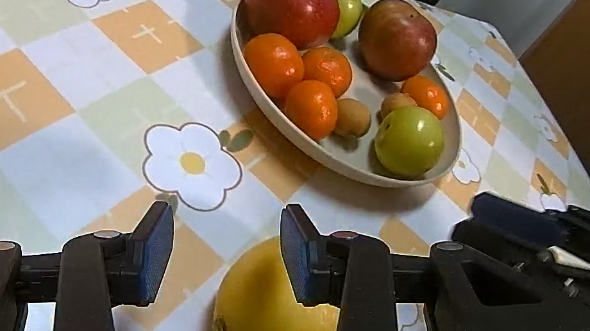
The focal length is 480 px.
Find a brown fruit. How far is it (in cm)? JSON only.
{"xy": [396, 36], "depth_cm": 34.2}
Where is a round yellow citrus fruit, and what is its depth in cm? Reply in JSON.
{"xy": [258, 311], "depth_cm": 16.3}
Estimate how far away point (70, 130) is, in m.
0.238
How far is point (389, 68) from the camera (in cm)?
35.6
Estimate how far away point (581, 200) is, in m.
0.409
